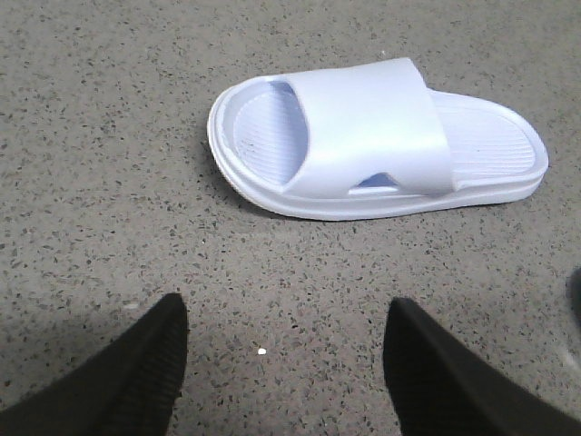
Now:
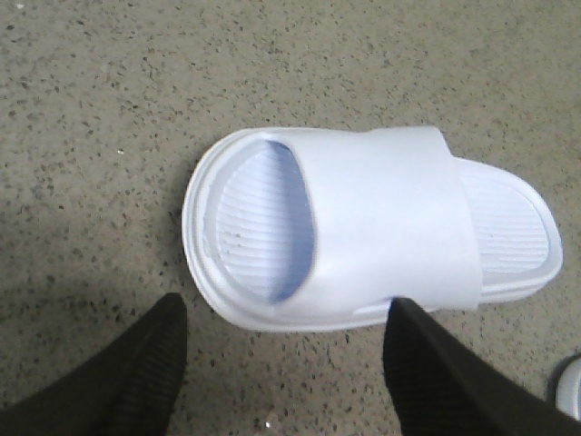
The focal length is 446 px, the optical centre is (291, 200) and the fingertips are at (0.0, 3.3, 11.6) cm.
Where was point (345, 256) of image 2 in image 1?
[333, 143]
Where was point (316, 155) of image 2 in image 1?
[308, 83]
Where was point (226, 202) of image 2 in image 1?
[241, 122]
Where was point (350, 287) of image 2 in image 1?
[340, 165]
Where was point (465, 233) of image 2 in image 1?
[433, 129]
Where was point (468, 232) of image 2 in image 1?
[436, 129]
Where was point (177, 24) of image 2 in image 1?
[197, 19]
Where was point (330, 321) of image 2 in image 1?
[333, 202]
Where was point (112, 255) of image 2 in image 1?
[161, 169]
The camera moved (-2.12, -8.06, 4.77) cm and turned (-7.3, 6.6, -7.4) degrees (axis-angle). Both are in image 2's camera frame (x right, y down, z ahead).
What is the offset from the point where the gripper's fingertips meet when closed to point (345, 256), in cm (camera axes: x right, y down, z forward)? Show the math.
In image 1: (333, 143)
Lens distortion: small
With the camera's turn undone = (333, 143) rotated by (7.3, -6.6, 7.4) degrees = (293, 87)
Shift in y = 87 - 256 = -169 px
Pixels from centre = 87 - 200 = -113 px
Depth = (focal length · move down - pixels from centre · move ahead) / shift = (446 · (-8.06) - (-113) · 4.77) / (-169) = (-3594.76 - (-539.01)) / (-169) = -3055.75 / (-169) = 18.1 cm
Right of the camera = (x - centre x) · depth / focal length = (345 - 291) · 18.1 / 446 = 2.2 cm
Down from the camera = (y - centre y) · depth / focal length = (256 - 200) · 18.1 / 446 = 2.3 cm
From the fingertips = (right, down, depth) - fingertips = (2.2, 2.3, 18.1) - (0.0, 3.3, 11.6) = (2.2, -1.0, 6.5) cm
Would closing now pinch that exact spot? no
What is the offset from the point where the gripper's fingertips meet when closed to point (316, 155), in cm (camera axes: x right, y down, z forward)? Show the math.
In image 1: (308, 83)
Lens distortion: small
With the camera's turn undone = (308, 83) rotated by (7.3, -6.6, 7.4) degrees = (276, 20)
Shift in y = 20 - 155 = -135 px
Pixels from centre = 20 - 200 = -180 px
Depth = (focal length · move down - pixels from centre · move ahead) / shift = (446 · (-8.06) - (-180) · 4.77) / (-135) = (-3594.76 - (-858.6)) / (-135) = -2736.16 / (-135) = 20.3 cm
Right of the camera = (x - centre x) · depth / focal length = (316 - 291) · 20.3 / 446 = 1.1 cm
Down from the camera = (y - centre y) · depth / focal length = (155 - 200) · 20.3 / 446 = -2.0 cm
From the fingertips = (right, down, depth) - fingertips = (1.1, -2.0, 20.3) - (0.0, 3.3, 11.6) = (1.1, -5.3, 8.7) cm
Would closing now pinch that exact spot? no
